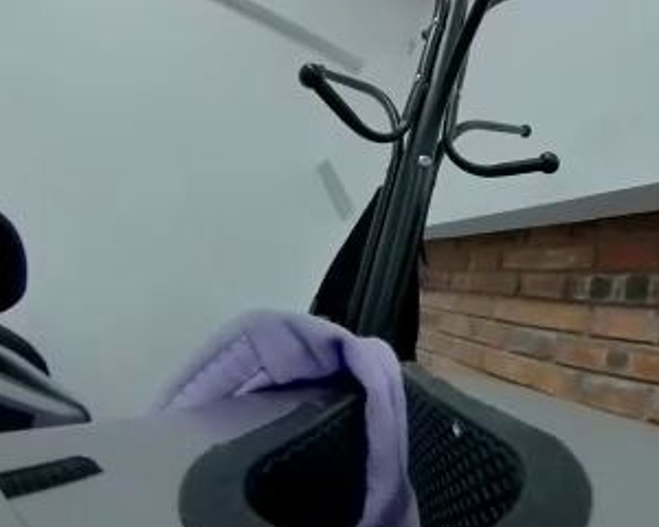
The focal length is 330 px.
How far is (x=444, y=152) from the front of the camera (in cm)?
29.2

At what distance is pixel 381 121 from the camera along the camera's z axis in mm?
1213

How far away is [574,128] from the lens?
1.360 feet

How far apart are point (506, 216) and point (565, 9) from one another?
1.593 ft

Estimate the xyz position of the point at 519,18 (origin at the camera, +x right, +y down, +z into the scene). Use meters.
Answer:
(0.466, -0.616, 0.605)

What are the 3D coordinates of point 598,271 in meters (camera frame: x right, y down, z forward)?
(0.456, 0.030, 0.459)

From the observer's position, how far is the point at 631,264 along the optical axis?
1.317 ft

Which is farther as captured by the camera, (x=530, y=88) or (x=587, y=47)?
(x=530, y=88)

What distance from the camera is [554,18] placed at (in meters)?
0.489

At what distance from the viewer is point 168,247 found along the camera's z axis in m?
1.075

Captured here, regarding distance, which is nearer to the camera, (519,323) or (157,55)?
(519,323)

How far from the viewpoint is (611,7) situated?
34.9 centimetres

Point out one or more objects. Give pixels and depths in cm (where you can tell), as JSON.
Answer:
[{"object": "rack", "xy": [433, 121], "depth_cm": 28.3}, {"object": "purple cloth", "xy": [376, 460]}]

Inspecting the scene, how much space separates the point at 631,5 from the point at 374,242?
2.021 feet

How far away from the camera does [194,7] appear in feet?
3.472

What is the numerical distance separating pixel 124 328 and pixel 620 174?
1.304 m

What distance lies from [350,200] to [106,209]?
2.667 ft

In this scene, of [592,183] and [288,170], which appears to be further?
[288,170]
